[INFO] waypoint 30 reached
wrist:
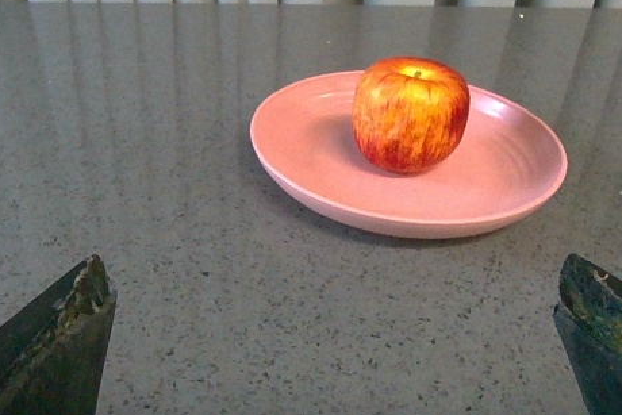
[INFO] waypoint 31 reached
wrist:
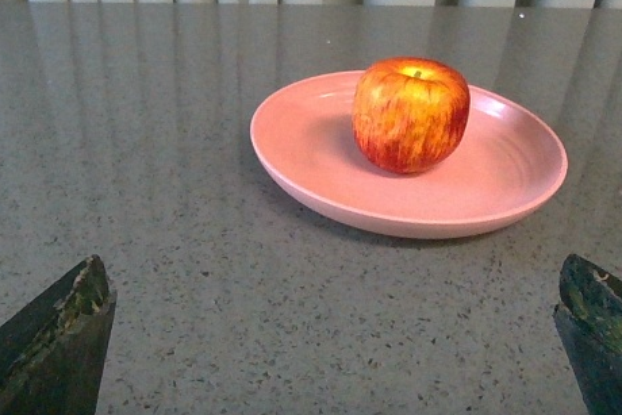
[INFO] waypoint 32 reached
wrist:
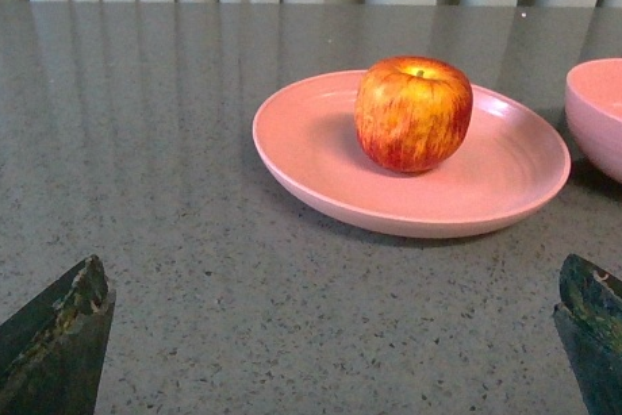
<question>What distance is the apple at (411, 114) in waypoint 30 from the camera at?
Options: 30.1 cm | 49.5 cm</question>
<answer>30.1 cm</answer>
